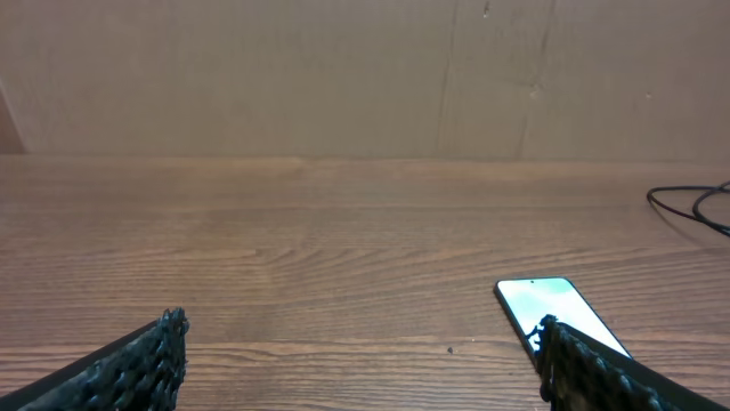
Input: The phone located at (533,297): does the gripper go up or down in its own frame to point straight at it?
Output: Move the gripper down.
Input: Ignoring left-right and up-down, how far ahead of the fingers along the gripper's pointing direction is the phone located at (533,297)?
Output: Still 196 millimetres.
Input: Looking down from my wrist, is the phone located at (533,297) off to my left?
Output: No
